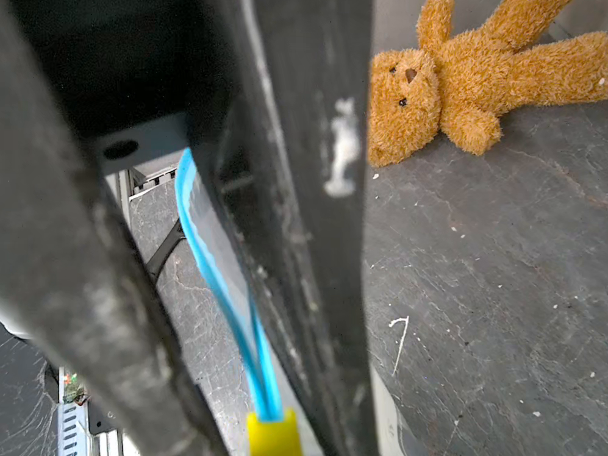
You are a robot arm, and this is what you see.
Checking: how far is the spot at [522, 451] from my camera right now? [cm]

Estimated at 39.5 centimeters.

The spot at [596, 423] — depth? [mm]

About 396 millimeters from the camera.

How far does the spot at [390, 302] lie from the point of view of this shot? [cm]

49.7 centimeters.

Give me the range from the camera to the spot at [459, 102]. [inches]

That's 21.7 inches.

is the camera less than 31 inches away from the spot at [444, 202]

Yes

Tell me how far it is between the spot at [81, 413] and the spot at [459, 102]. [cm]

I'd say 61.3 centimeters.

